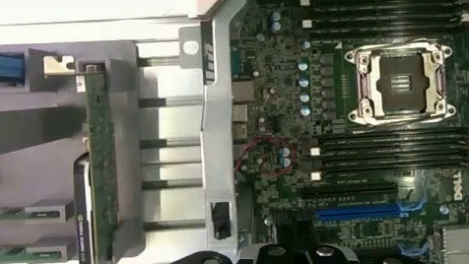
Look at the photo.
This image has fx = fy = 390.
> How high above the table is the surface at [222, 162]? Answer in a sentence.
Its height is 168 millimetres.
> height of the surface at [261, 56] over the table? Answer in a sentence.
Its height is 18 millimetres.
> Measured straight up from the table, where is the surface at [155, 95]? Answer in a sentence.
It's 0 millimetres up.
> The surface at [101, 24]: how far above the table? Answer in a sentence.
Its height is 0 millimetres.
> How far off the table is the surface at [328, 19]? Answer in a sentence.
It's 21 millimetres up.
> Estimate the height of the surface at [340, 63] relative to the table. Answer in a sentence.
It's 17 millimetres up.
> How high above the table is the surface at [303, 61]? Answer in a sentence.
It's 18 millimetres up.
